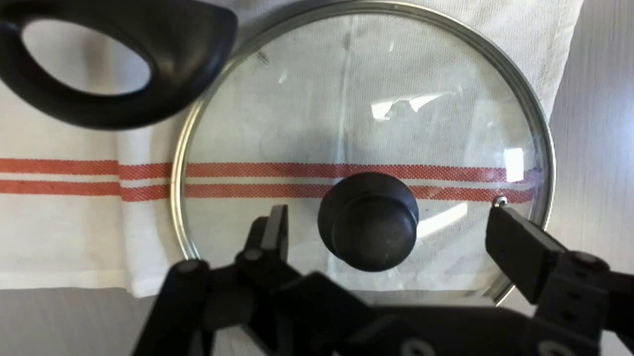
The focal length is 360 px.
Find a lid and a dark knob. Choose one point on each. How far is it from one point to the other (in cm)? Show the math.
Lid: pixel (368, 88), depth ≈ 22.6 cm
Dark knob: pixel (368, 208), depth ≈ 18.3 cm
Gap in the image plane ≈ 7.2 cm
Depth gap = 22.6 − 18.3 = 4.3 cm
Total distance = √(gap in the image plane² + depth gap²) = √(7.2² + 4.3²) = 8.4 cm
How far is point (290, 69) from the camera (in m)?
0.222
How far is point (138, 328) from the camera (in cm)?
26.7
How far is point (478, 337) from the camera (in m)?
0.086
